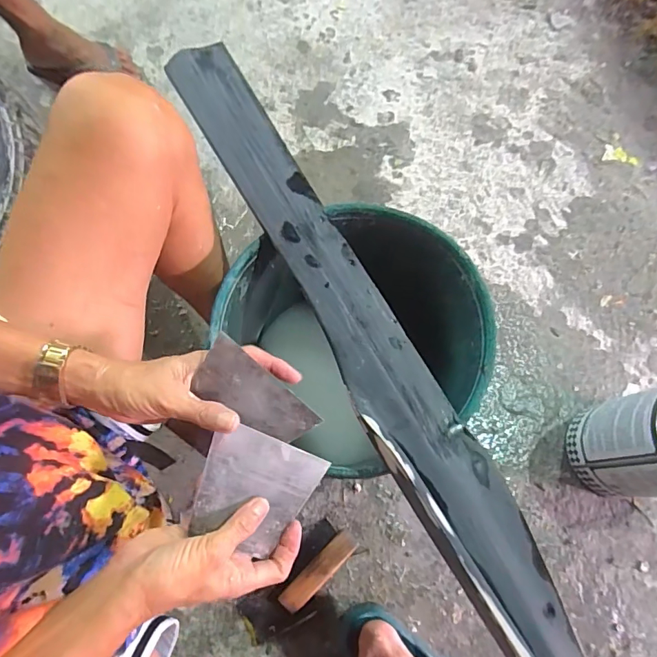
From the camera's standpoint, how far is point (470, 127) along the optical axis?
1012 mm

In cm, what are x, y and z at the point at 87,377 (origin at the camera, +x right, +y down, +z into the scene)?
(-18.9, 4.1, 33.5)

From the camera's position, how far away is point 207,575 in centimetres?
29.9

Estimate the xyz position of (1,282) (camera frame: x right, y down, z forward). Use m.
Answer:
(-0.291, -0.036, 0.390)

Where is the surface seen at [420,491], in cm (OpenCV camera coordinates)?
(8.1, 15.0, 38.5)

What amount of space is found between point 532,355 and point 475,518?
1.663ft

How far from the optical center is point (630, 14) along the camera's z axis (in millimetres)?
1147

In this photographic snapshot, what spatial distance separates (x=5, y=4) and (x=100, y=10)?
0.235 meters

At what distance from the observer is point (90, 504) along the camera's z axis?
350 millimetres

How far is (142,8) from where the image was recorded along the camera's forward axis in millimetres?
1078

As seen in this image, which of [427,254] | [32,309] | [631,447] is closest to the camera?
[32,309]

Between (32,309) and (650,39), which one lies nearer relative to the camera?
(32,309)

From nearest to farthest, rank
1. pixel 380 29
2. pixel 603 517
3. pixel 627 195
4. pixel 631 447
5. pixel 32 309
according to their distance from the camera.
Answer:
pixel 32 309, pixel 631 447, pixel 603 517, pixel 627 195, pixel 380 29

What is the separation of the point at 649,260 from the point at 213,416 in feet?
3.069

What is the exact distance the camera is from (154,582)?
28.0cm

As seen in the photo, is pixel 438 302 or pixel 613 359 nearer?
pixel 438 302

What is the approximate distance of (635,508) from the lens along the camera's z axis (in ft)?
2.409

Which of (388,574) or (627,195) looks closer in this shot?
(388,574)

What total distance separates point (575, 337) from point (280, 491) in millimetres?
707

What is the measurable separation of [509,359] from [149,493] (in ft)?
2.158

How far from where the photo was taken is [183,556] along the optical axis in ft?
0.968

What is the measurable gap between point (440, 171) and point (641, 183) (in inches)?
15.85

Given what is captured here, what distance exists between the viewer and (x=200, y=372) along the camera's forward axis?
1.125 feet
